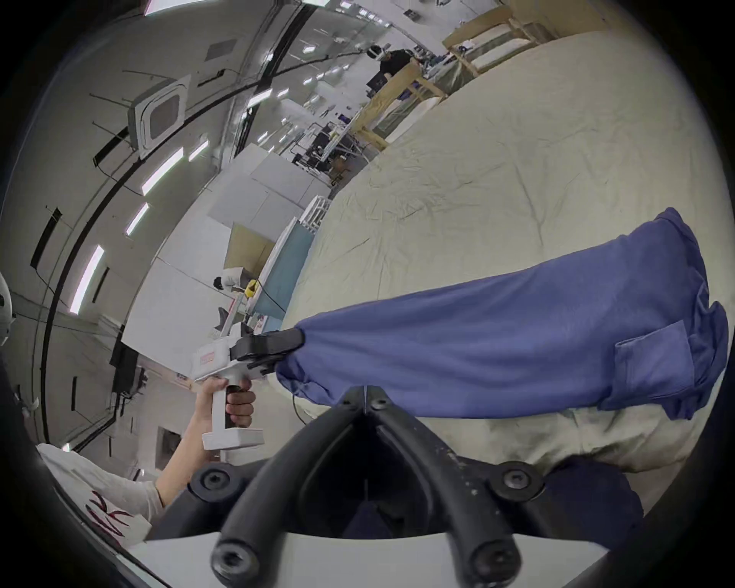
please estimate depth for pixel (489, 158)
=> 13 inches.
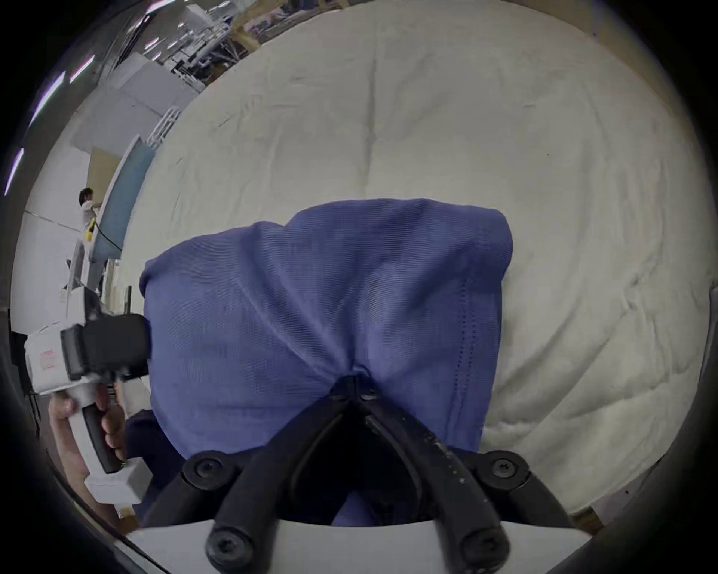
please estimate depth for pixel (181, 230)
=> 8 inches.
